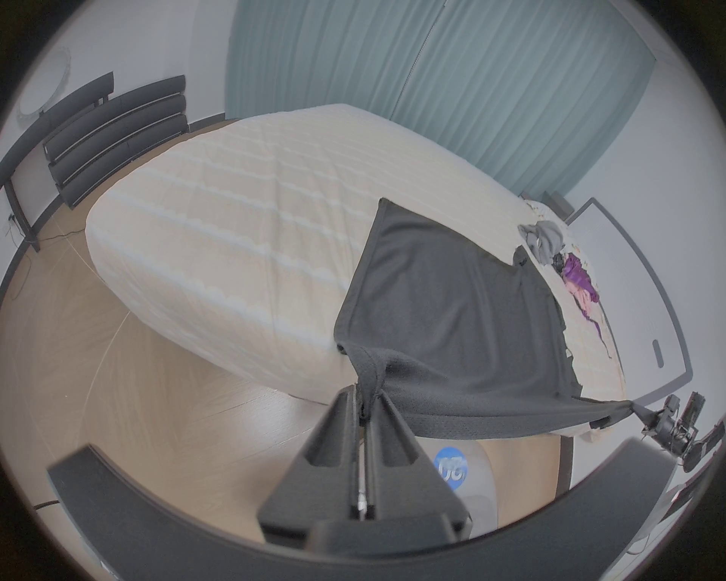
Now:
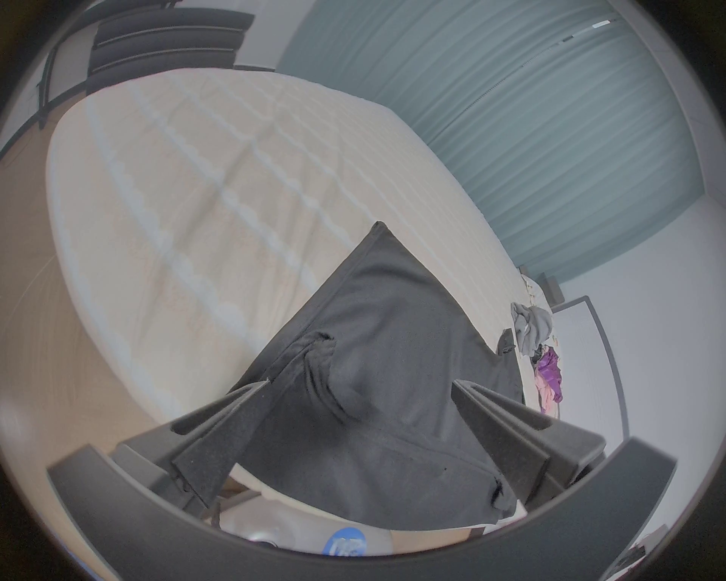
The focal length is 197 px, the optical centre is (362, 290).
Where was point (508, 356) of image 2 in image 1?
[526, 266]
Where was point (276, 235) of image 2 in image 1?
[325, 226]
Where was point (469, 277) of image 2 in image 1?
[466, 214]
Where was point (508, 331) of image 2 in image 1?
[520, 248]
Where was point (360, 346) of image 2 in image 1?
[402, 272]
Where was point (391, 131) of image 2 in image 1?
[356, 124]
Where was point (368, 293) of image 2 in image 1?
[394, 242]
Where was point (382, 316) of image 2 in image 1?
[409, 253]
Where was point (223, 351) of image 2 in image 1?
[327, 293]
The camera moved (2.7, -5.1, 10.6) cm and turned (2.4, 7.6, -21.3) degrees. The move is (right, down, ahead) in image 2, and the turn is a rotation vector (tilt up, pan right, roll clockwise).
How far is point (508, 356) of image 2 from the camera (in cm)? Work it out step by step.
Same point in image 1: (526, 266)
Lens distortion: too large to triangulate
Depth ≈ 42.0 cm
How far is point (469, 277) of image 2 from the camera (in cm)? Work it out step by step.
Same point in image 1: (466, 214)
Lens distortion: too large to triangulate
Depth ≈ 43.6 cm
